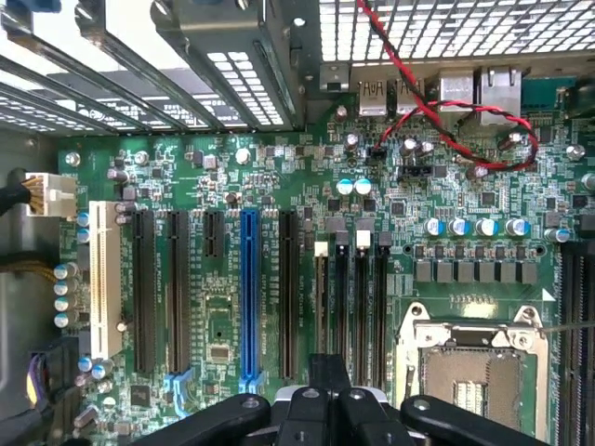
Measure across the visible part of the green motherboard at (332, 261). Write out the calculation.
Physical size ≈ 23.8 cm
Opposite edges: (118, 262), (559, 261)
Apparent size = √((559 − 118)² + (262 − 261)²) = 441 px
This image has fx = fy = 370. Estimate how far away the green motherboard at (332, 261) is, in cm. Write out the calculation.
Distance = focal length × physical size ÷ apparent size = 370 × 23.8 ÷ 441 = 20.0 cm
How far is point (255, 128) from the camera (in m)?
0.200
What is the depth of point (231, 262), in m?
0.204
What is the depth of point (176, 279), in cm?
19.8
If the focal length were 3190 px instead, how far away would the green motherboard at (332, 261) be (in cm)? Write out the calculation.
Distance = focal length × physical size ÷ apparent size = 3190 × 23.8 ÷ 441 = 172.2 cm
